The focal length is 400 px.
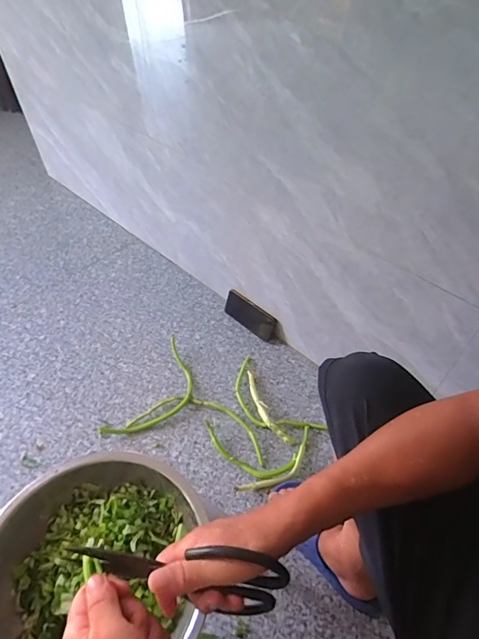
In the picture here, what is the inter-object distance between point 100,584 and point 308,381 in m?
0.72

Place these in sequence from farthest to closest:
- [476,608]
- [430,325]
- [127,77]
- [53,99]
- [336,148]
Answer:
[53,99] → [127,77] → [430,325] → [336,148] → [476,608]

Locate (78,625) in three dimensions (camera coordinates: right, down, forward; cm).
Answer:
(-13.0, 24.9, 33.2)

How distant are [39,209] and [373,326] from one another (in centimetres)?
124.5

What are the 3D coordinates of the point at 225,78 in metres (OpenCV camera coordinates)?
(-0.025, -0.425, 0.703)

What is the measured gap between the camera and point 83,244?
133.7cm

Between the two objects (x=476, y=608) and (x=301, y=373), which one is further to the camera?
(x=301, y=373)

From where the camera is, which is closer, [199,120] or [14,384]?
[199,120]

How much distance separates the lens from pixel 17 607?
50.0 centimetres

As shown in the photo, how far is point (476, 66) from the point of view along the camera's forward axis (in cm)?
43.9

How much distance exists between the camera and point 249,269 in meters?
1.00

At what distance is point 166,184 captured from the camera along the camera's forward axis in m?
1.03

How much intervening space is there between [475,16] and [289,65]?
25.6 centimetres

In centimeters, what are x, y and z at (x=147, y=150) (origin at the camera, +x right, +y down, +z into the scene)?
(-23.1, -42.8, 101.3)

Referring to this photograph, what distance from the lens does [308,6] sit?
0.52 meters

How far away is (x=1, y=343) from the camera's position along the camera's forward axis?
1068 mm

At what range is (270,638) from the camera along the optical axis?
0.67 m

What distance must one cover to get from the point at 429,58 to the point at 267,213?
0.41 meters

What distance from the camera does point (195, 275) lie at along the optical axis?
121.5 centimetres

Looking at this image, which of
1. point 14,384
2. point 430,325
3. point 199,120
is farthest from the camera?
point 14,384

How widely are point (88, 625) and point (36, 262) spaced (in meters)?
1.17

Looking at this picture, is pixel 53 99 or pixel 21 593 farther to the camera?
pixel 53 99

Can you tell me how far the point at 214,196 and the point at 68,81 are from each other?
56.3 centimetres
